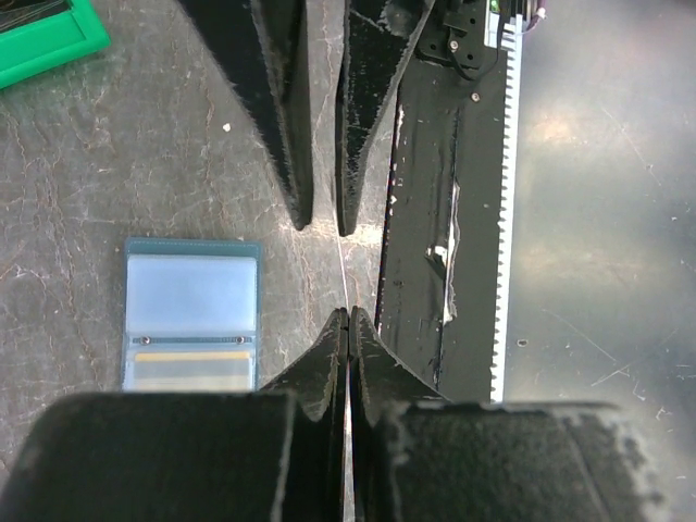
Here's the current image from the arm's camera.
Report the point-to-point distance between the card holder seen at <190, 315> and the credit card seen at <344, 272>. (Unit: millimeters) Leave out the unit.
132
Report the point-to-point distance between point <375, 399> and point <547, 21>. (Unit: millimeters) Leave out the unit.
529
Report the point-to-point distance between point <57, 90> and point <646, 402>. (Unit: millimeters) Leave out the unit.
620
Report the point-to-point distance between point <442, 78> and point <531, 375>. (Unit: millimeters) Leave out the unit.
305
